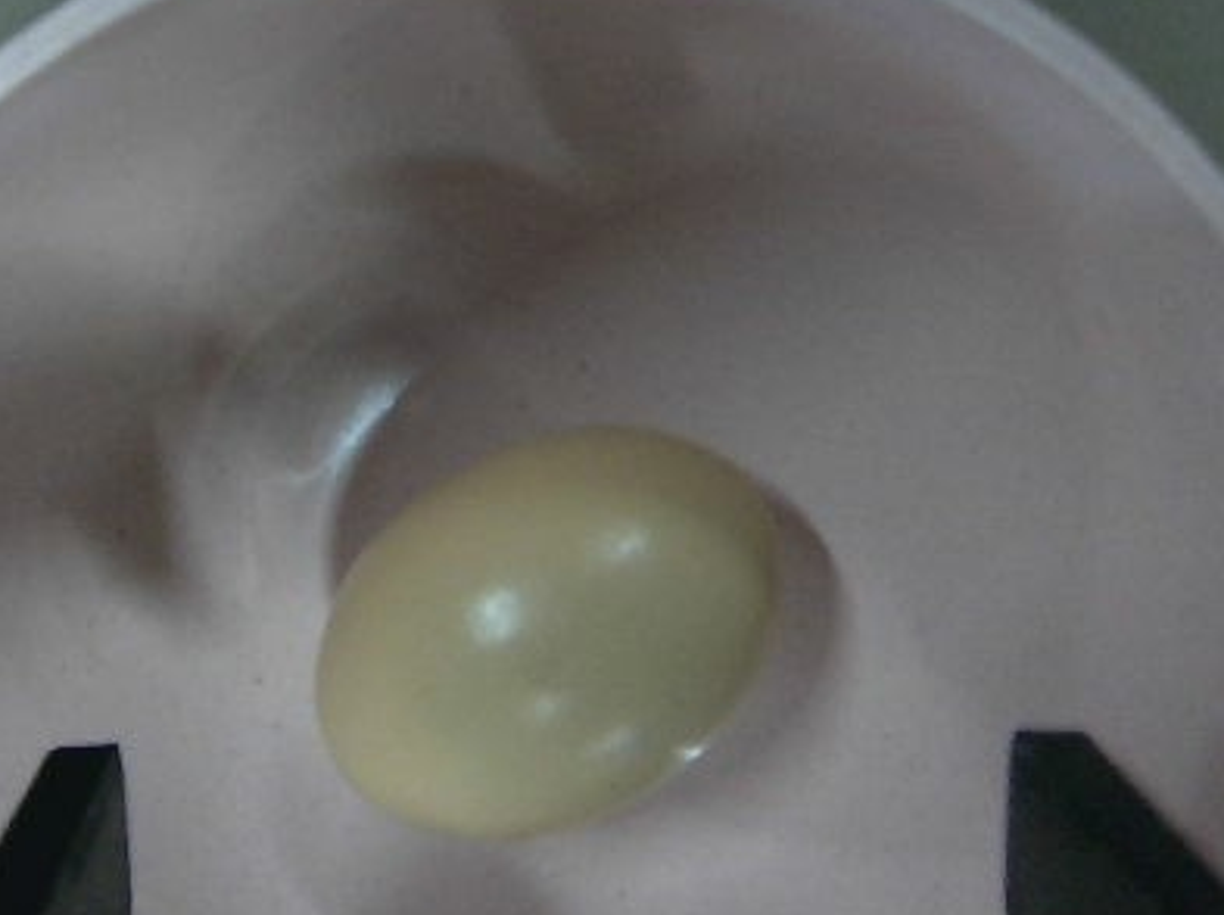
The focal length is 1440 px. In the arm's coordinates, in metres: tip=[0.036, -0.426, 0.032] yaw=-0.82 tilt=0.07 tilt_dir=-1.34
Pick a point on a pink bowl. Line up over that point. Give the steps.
Pink bowl: at (60, 287)
Going straight down, the gripper lands at: (554, 769)
Error right in the picture ≈ -0.051 m
Error up in the picture ≈ 0.057 m
Picture right, in the arm's axes = (cos(yaw), sin(yaw)) = (cos(-0.82), sin(-0.82)) = (0.682, -0.731)
Picture up, in the arm's axes = (-sin(yaw), cos(yaw)) = (0.731, 0.682)
Move = error right × picture right + error up × picture up = -0.051 × (0.682, -0.731) + 0.057 × (0.731, 0.682) = (0.007, 0.076) m
Target = tip + move = (0.036, -0.426) + (0.007, 0.076) = (0.043, -0.350) m
Length of the move = √(0.007² + 0.076²) = 0.076 m
Lined up before the move (within 0.02 m)? 0.076 ≥ 0.02, so no
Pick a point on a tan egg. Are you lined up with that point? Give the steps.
Tan egg: at (552, 627)
Going straight down, the gripper lands at: (554, 769)
Error right in the picture ≈ 0.000 m
Error up in the picture ≈ 0.016 m
Picture right, in the arm's axes = (cos(yaw), sin(yaw)) = (cos(-0.82), sin(-0.82)) = (0.682, -0.731)
Picture up, in the arm's axes = (-sin(yaw), cos(yaw)) = (0.731, 0.682)
Move = error right × picture right + error up × picture up = 0.000 × (0.682, -0.731) + 0.016 × (0.731, 0.682) = (0.012, 0.011) m
Target = tip + move = (0.036, -0.426) + (0.012, 0.011) = (0.048, -0.415) m
Length of the move = √(0.012² + 0.011²) = 0.016 m
Lined up (within 0.02 m)? 0.016 < 0.02, so yes
